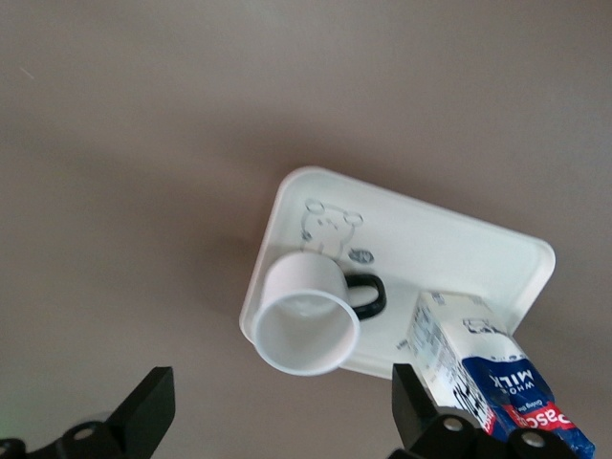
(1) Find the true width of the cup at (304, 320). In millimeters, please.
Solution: roughly 94 millimeters
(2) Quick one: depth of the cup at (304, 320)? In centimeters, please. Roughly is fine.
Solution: roughly 41 centimeters
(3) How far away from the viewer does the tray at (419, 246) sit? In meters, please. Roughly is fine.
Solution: roughly 0.39 meters
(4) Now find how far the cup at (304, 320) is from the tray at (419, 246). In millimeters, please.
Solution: roughly 148 millimeters
